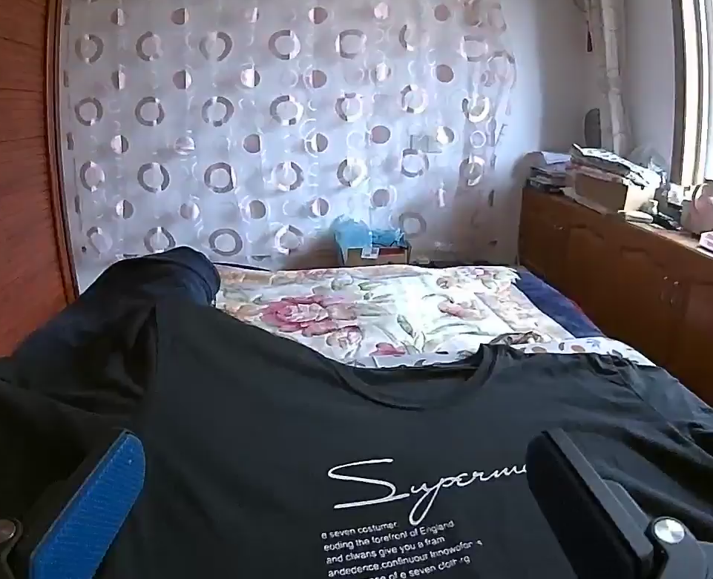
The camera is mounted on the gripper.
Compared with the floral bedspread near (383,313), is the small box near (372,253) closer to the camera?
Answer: No
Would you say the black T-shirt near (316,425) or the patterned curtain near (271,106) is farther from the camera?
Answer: The patterned curtain, I'd say.
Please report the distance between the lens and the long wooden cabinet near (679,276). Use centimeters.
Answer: The depth is 129.2 centimeters.
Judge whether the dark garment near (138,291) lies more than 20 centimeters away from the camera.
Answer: Yes
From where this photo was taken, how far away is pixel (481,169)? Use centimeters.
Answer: 212.3 centimeters or so.
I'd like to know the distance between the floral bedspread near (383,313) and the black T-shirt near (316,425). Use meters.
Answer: Straight line: 0.884 meters.
